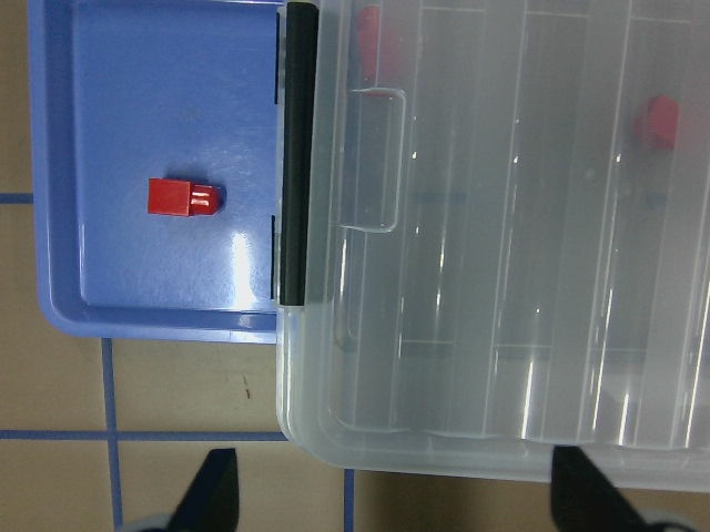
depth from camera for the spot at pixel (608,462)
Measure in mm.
344 millimeters
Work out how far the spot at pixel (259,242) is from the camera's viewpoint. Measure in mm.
486 millimeters
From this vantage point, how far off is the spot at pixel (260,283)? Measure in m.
0.491 meters
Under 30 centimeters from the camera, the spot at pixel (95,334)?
Nope
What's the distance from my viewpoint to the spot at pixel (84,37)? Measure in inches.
18.2 inches
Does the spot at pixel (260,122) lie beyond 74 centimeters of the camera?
Nope
